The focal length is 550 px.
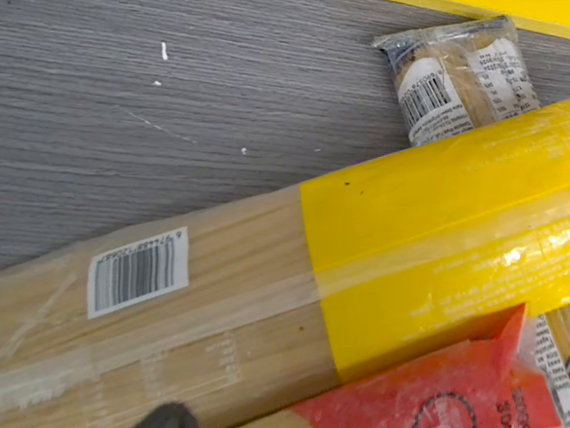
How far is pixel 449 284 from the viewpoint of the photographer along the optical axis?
211 mm

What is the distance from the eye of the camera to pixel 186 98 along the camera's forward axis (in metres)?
0.31

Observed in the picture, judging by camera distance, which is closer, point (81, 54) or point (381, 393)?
point (381, 393)

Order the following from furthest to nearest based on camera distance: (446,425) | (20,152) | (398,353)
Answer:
(20,152)
(398,353)
(446,425)

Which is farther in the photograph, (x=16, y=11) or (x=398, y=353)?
(x=16, y=11)

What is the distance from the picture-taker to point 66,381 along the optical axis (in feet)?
0.80

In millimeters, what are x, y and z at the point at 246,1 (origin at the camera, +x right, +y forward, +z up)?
(-21, 325, 115)

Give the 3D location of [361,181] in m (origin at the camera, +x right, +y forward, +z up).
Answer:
(0.033, 0.232, 0.013)

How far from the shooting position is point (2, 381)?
24.8 cm

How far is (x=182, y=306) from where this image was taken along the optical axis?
23.7cm

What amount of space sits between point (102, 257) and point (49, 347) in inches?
1.31

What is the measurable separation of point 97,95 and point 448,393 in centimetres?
22.1

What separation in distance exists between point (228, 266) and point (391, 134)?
0.390ft

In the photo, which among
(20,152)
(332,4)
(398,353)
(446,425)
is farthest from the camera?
(332,4)

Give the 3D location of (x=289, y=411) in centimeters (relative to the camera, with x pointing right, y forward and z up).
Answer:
(0.5, 21.8, -6.5)

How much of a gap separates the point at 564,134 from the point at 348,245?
0.10 meters

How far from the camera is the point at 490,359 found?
192 millimetres

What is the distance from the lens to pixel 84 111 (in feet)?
1.01

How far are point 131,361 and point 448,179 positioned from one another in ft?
0.44

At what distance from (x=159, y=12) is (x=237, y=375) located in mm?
192

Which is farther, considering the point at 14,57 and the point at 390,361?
the point at 14,57

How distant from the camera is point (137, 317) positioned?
241 mm

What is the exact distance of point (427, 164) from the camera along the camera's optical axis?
0.736 ft
